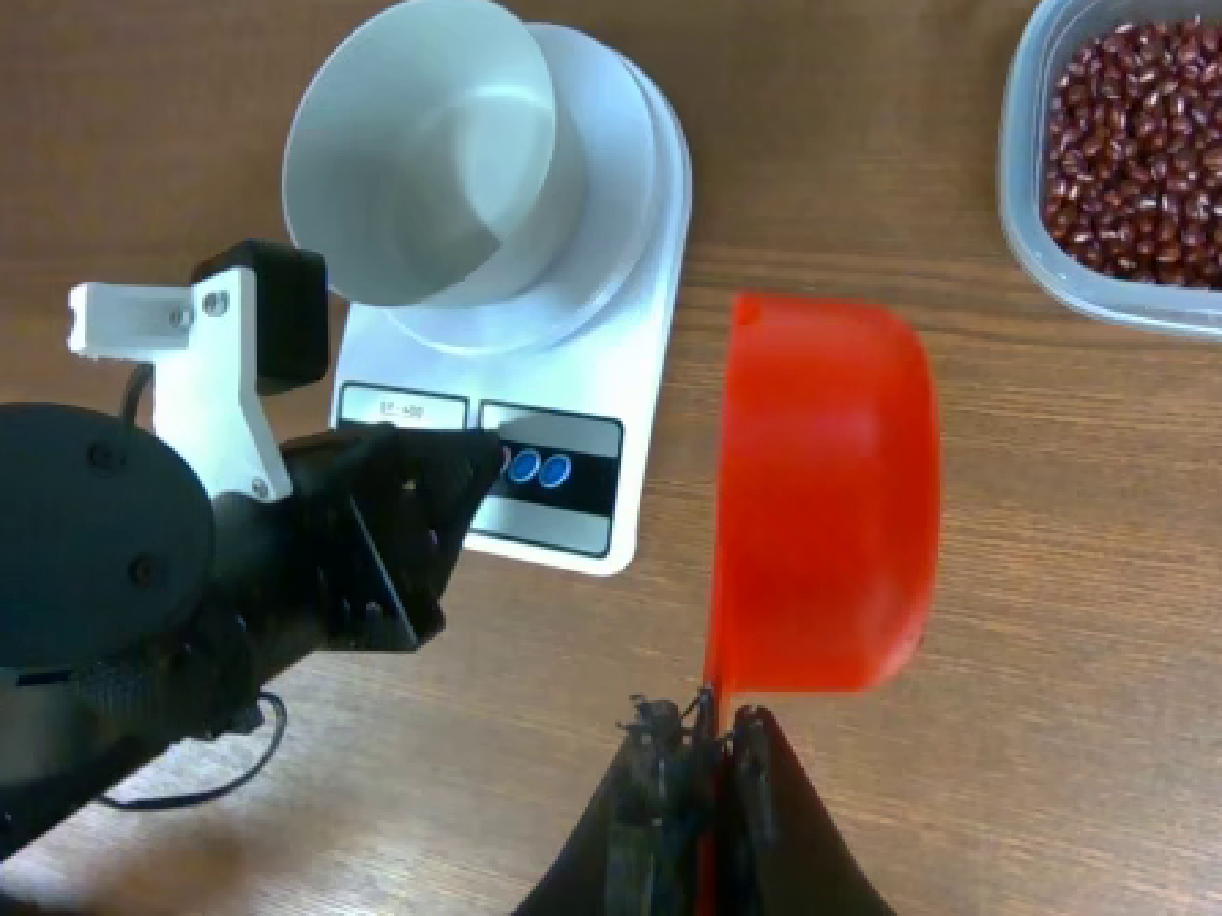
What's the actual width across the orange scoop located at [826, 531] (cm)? 2.4
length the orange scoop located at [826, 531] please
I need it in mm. 45
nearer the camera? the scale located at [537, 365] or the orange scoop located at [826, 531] orange scoop
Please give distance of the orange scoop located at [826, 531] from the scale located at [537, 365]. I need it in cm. 28.7
